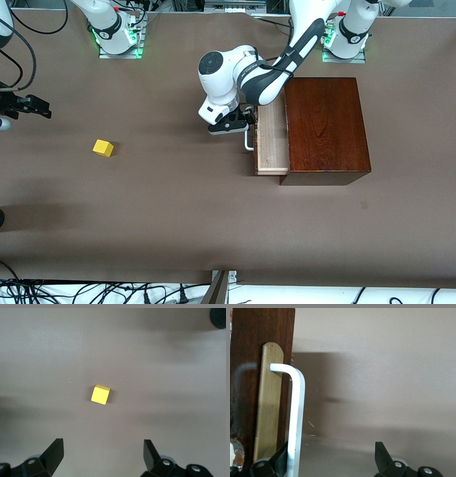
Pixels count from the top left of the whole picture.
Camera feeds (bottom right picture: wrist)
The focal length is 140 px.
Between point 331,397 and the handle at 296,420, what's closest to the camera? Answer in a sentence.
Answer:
Looking at point 331,397 and the handle at 296,420, the camera sits closer to the handle at 296,420.
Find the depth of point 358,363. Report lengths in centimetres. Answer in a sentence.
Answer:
From the viewpoint of this photo, point 358,363 is 26.3 cm away.
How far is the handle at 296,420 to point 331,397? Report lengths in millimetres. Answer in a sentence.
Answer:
The direct distance between the handle at 296,420 and point 331,397 works out to 150 mm.
